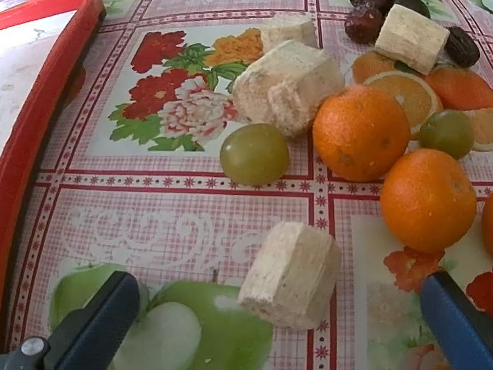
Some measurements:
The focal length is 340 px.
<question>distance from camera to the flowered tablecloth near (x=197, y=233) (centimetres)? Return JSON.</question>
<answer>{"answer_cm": 12.2}</answer>
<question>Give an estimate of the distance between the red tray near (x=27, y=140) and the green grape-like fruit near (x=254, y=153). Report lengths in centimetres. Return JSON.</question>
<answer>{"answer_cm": 10.5}</answer>
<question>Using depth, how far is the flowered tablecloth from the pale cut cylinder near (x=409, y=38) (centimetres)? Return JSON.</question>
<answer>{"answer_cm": 13.7}</answer>
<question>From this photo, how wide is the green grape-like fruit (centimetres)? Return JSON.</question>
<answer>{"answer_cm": 2.5}</answer>
